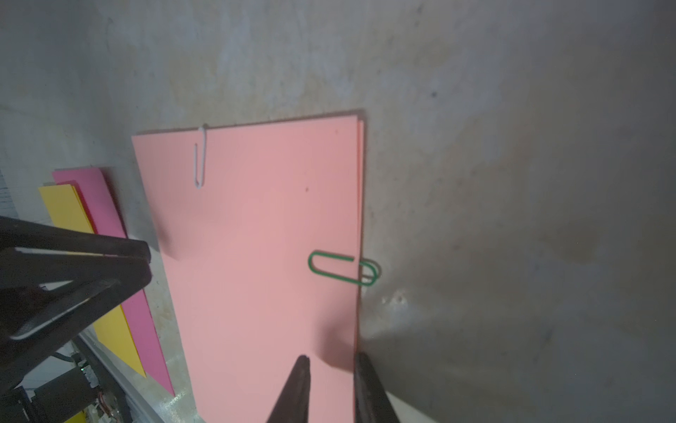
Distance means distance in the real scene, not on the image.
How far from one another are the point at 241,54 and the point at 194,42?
2.6cm

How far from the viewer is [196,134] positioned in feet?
0.341

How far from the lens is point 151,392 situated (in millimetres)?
258

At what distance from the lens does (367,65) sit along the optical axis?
6.2 cm

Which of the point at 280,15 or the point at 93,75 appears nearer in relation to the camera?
the point at 280,15

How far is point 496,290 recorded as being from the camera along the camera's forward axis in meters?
0.060

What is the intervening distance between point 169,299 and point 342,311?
0.147 m

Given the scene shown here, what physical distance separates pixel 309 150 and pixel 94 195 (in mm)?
213

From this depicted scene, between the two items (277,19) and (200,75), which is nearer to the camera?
(277,19)

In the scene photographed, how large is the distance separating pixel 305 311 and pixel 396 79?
0.265 feet

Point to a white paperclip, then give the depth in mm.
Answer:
[200,158], 106 mm

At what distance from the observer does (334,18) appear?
0.208 ft

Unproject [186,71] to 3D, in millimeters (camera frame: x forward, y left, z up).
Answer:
(99, 62, 59)

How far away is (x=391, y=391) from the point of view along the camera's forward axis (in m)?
0.086

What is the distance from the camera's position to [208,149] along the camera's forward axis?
0.335 ft

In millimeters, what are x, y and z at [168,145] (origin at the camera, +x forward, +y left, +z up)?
(117, 81, 36)

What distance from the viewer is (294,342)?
105mm
